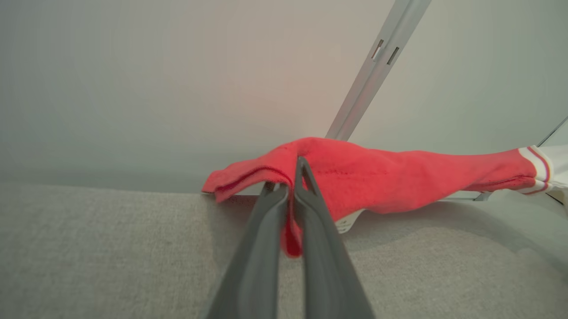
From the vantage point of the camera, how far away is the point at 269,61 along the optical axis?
1.147 ft

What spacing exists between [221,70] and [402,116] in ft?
1.362

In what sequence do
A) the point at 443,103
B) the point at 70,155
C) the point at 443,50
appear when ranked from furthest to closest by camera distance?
1. the point at 443,103
2. the point at 443,50
3. the point at 70,155

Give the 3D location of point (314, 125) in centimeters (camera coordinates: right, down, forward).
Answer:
(6.4, -5.7, 45.2)

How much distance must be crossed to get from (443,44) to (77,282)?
0.600 metres

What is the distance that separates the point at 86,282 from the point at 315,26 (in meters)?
0.383

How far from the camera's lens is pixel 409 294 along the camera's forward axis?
0.163 m

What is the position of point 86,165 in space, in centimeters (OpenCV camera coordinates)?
(-34.6, 2.4, 36.9)

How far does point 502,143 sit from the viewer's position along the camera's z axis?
0.692 m

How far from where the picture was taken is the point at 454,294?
6.95 inches

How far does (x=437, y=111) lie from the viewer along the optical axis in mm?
525

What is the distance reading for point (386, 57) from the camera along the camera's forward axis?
40.4 cm

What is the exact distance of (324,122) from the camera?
0.456m

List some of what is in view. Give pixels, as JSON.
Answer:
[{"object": "garment", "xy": [377, 177]}]

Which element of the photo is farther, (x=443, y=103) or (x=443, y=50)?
(x=443, y=103)

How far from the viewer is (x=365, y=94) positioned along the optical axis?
1.447 ft

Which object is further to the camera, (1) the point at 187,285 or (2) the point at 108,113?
(2) the point at 108,113

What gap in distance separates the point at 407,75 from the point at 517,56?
0.314 meters
